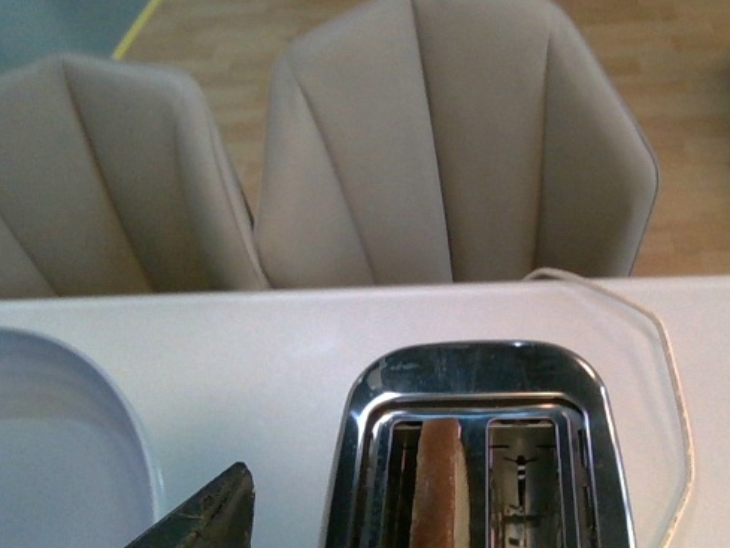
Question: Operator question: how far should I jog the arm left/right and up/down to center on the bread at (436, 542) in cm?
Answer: Left: 1.3 cm, then down: 12.8 cm

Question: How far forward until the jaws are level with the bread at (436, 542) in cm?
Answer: 10.6 cm

